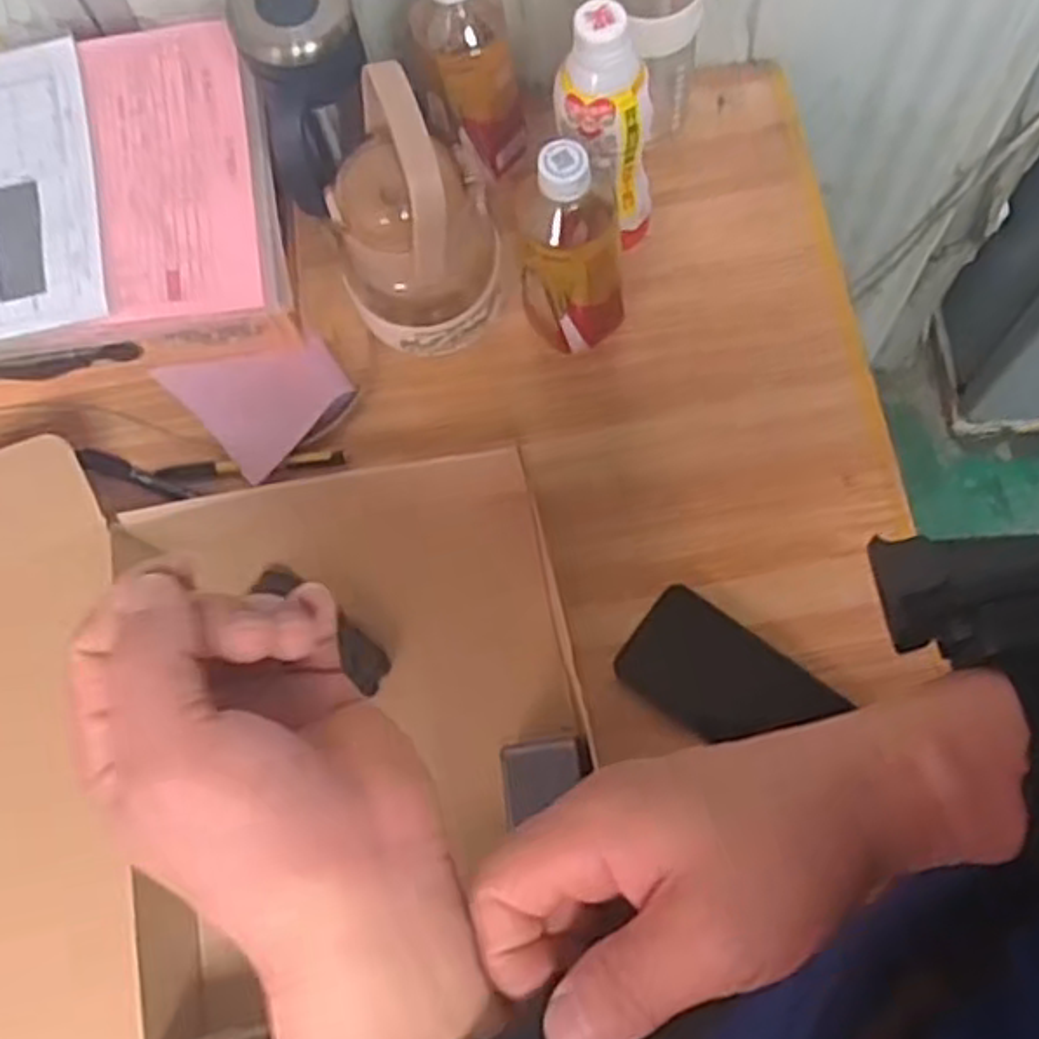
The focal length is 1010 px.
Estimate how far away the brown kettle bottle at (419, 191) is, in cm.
69.1
